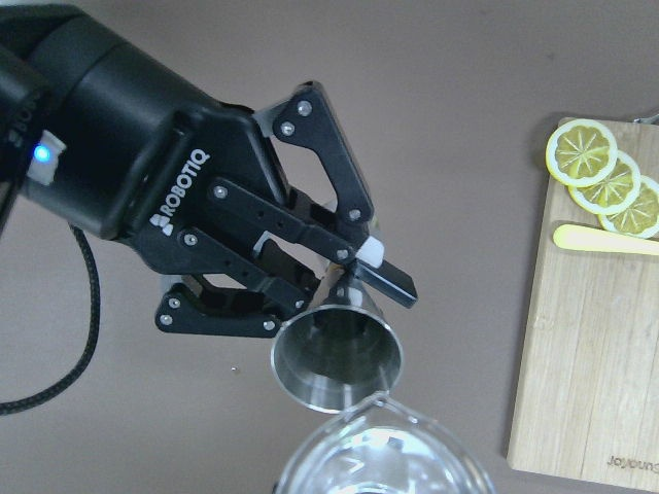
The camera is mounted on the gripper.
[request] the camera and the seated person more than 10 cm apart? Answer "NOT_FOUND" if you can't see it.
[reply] NOT_FOUND
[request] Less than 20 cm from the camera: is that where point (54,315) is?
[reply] no
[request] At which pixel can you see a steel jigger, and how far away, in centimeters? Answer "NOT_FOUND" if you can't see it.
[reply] (338,356), 20.0 cm
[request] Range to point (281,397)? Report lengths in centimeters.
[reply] 49.0 cm
